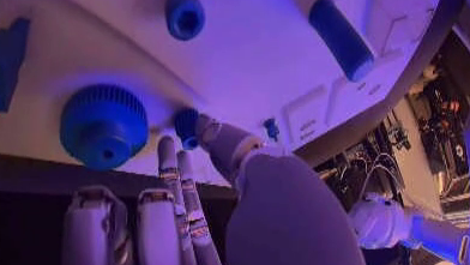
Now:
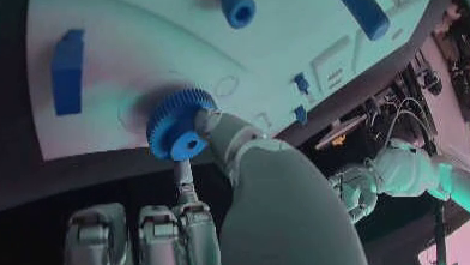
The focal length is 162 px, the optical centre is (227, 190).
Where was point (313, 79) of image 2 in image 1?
[284, 127]
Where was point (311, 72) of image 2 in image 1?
[282, 119]
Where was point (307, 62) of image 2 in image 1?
[279, 107]
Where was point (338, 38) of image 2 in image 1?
[313, 87]
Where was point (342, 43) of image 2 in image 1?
[317, 92]
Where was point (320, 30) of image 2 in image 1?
[295, 72]
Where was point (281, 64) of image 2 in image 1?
[248, 103]
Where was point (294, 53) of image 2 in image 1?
[264, 94]
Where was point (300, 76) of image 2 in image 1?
[271, 121]
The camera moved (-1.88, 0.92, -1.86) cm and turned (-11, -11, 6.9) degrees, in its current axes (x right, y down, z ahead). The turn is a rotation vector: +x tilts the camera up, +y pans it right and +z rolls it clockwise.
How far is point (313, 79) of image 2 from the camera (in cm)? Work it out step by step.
Match in image 1: (284, 127)
Lens distortion: too large to triangulate
Estimated depth ≈ 18.9 cm
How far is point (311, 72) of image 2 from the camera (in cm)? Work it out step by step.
Match in image 1: (282, 119)
Lens distortion: too large to triangulate
Estimated depth ≈ 16.9 cm
